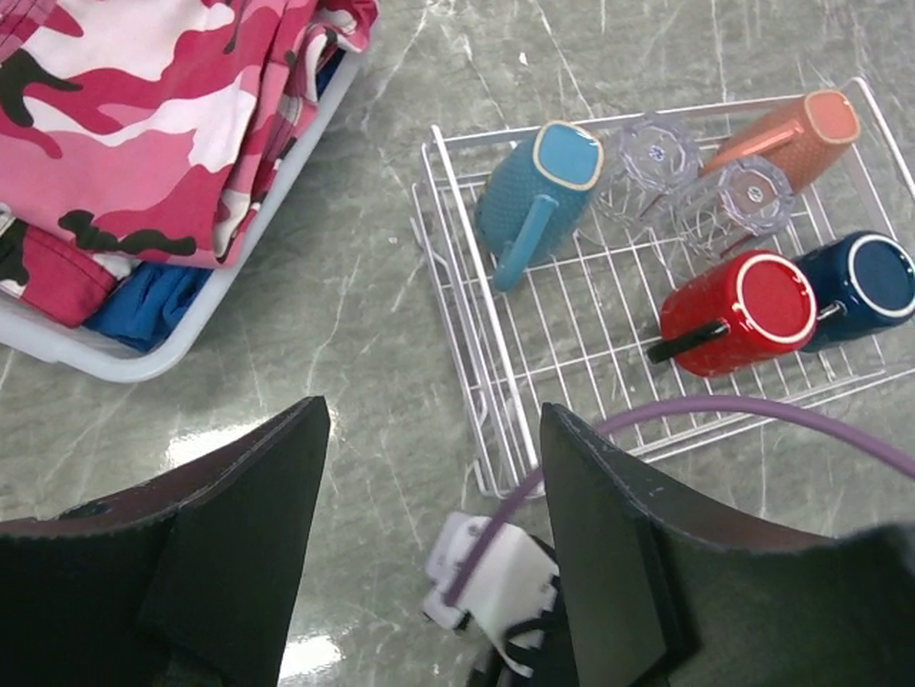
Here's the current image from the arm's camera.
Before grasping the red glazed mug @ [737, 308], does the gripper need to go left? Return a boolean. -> false
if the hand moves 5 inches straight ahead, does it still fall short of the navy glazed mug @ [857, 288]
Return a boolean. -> true
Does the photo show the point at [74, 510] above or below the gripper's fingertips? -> In the photo, the point at [74, 510] is below the gripper's fingertips.
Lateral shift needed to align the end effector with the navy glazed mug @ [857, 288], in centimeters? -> The side offset from the fingertips to the navy glazed mug @ [857, 288] works out to 31.8 centimeters right.
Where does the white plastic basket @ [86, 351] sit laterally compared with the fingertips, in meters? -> Measured left/right from the fingertips, the white plastic basket @ [86, 351] sits 0.214 meters left.
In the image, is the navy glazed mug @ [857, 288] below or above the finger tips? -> In the image, the navy glazed mug @ [857, 288] is above the finger tips.
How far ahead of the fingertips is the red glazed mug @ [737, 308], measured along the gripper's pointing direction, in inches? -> Moving straight along its axis, the tool tip reaches the level of the red glazed mug @ [737, 308] after 7.9 inches.
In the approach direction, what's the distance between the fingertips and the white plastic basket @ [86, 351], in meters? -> The approach-axis offset between the TCP and the white plastic basket @ [86, 351] is 0.122 meters.
